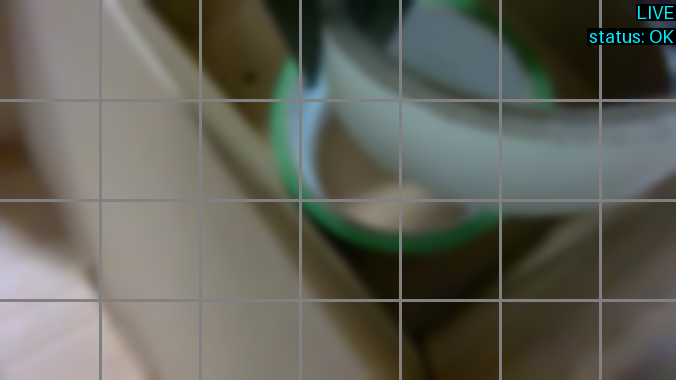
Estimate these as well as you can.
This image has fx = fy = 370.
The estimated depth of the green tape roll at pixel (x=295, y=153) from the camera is 11.8 cm.
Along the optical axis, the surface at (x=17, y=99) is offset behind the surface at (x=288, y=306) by 9.2 cm.
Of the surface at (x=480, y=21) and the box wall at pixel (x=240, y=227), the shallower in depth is the box wall at pixel (x=240, y=227).
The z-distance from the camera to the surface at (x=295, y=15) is 6.3 cm.
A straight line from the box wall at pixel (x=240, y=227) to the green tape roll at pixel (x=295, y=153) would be 4.9 cm long.
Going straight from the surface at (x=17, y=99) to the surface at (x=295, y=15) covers 16.9 cm.
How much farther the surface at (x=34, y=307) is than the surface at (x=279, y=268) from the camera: 7.8 cm.
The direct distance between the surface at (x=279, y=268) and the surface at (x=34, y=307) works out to 14.2 cm.
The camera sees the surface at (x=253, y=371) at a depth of 8.4 cm.
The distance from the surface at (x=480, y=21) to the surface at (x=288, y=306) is 10.9 cm.
